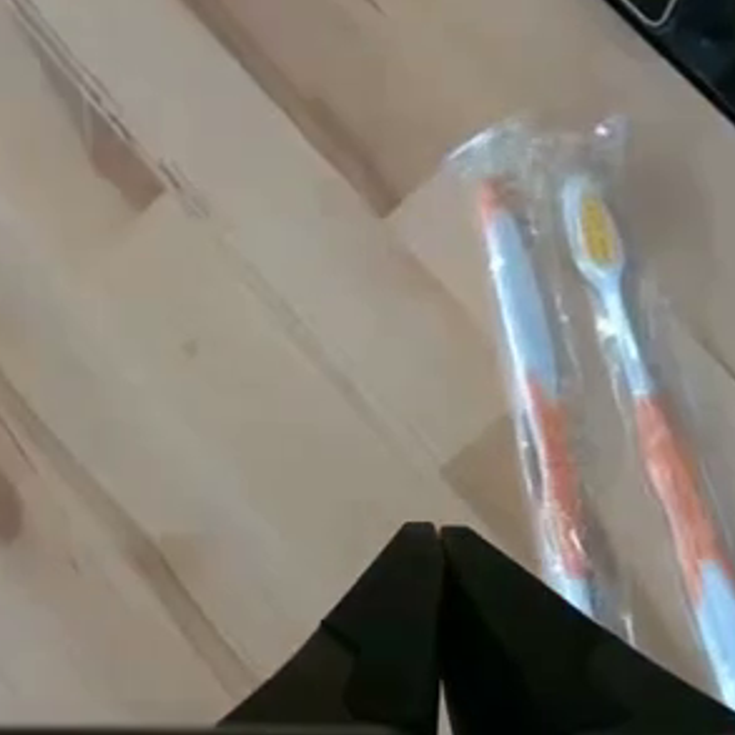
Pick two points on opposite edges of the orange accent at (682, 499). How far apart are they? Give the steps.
Physical size ≈ 5.0 cm
Endpoints: (648, 396), (703, 563)
Size in the image = sqrt((703 - 648)^2 + (563 - 396)^2) = 176 px
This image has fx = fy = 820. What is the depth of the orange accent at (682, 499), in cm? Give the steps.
Distance from the camera = focal length * physical size / size in the image = 820 * 5.0 / 176 = 23.3 cm
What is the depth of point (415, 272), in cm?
25.1
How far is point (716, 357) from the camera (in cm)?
23.5
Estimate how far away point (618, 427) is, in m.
0.239
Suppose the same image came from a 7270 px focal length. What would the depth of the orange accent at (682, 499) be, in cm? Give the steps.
Distance from the camera = focal length * physical size / size in the image = 7270 * 5.0 / 176 = 206.5 cm
